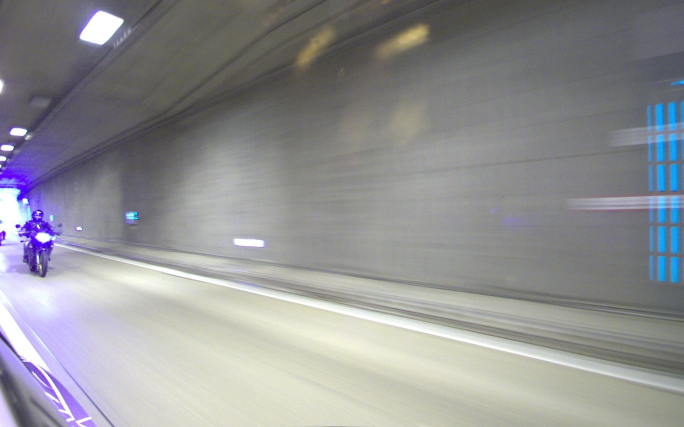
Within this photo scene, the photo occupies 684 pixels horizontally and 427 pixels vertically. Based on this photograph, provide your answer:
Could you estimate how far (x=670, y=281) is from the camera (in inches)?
166

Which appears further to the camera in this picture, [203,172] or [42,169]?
[42,169]

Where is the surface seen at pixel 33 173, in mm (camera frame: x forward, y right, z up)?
(28899, -24629, 3092)

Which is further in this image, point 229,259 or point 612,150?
point 229,259

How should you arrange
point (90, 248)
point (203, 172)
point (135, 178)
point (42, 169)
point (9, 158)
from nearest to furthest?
1. point (203, 172)
2. point (135, 178)
3. point (90, 248)
4. point (9, 158)
5. point (42, 169)

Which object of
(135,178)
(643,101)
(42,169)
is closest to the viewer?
(643,101)

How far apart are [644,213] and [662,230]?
0.26 metres

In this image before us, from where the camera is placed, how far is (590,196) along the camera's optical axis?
4.77 m

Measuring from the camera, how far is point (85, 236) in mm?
22285

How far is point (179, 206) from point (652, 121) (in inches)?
505

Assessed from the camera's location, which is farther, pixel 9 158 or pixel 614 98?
pixel 9 158

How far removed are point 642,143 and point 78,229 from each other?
2851 cm

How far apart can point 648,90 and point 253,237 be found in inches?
335

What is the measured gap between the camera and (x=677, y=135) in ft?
13.6

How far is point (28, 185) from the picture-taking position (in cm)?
3742

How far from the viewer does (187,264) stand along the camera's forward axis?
34.9ft

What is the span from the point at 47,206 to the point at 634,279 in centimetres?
4114

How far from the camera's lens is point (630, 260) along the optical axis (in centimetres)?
445

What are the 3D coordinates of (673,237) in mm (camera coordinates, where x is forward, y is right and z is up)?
(4182, 3959, -285)

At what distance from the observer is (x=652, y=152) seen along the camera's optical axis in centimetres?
430

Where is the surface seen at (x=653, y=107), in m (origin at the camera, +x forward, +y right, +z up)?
(4.31, 3.84, 1.23)

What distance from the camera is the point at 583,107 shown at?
4.76 m

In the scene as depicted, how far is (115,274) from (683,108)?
39.2 feet
